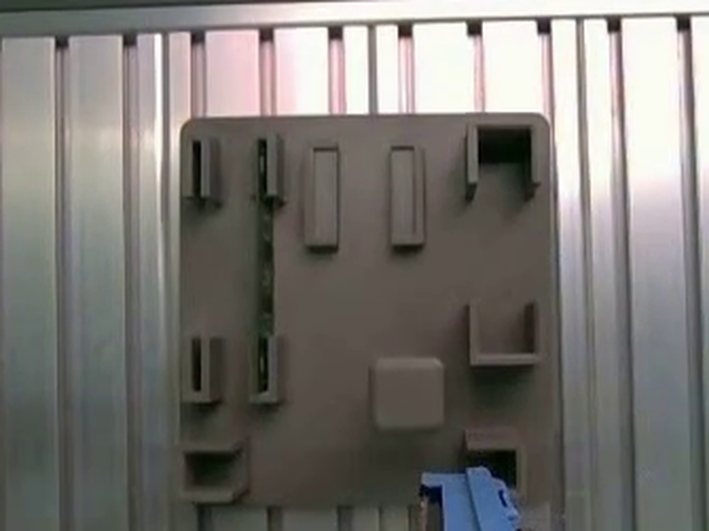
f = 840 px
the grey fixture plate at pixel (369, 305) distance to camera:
464 millimeters.
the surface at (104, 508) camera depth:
478 millimeters.
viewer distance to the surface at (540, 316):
424 millimeters.
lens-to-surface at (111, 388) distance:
485 millimeters.
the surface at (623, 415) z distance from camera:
455 millimeters.
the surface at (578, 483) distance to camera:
453 millimeters.
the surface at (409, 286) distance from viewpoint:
462 millimeters.
